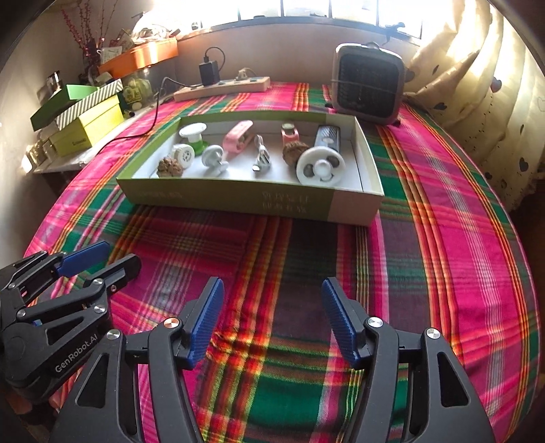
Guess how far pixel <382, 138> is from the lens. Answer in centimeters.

25.3 cm

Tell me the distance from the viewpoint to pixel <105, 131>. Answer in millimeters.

388 mm

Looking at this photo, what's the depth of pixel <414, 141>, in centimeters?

25.8 cm

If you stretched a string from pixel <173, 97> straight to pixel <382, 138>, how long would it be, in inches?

23.0 in

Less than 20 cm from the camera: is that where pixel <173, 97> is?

No

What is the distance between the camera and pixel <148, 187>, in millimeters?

164 mm

